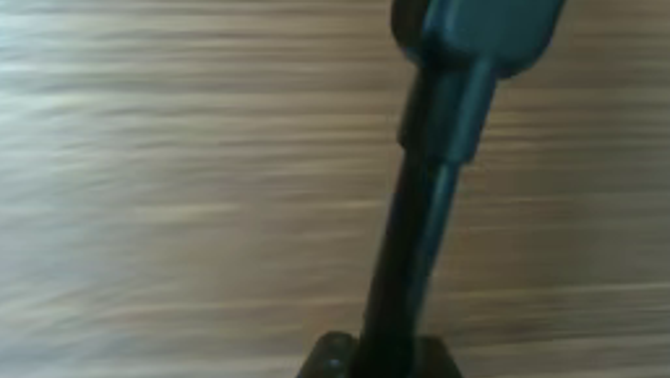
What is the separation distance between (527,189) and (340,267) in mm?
32

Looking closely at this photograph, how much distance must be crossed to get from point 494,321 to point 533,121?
0.106ft

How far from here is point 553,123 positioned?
132 mm

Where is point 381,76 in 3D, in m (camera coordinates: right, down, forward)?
(0.007, -0.018, 0.130)

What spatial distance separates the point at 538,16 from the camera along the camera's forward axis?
0.251 feet

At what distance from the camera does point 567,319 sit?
13.6 cm

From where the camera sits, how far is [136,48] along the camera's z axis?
0.418ft

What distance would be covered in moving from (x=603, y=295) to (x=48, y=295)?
0.281 feet

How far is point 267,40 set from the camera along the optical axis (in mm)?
128

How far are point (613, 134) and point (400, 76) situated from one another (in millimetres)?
36

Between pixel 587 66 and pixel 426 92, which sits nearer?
pixel 426 92

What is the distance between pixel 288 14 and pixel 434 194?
5.5 centimetres

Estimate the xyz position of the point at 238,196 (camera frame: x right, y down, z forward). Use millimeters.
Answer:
(-14, 1, 131)

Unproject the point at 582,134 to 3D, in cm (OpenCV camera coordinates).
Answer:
(4.0, -0.9, 13.3)

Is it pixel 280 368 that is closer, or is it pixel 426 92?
pixel 426 92

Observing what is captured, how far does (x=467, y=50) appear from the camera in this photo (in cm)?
7.7

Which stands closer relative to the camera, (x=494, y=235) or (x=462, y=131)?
(x=462, y=131)

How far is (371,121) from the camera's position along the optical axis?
0.429 feet

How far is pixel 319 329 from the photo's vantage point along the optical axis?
13.4cm

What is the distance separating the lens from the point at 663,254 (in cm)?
13.6

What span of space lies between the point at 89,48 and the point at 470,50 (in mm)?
70
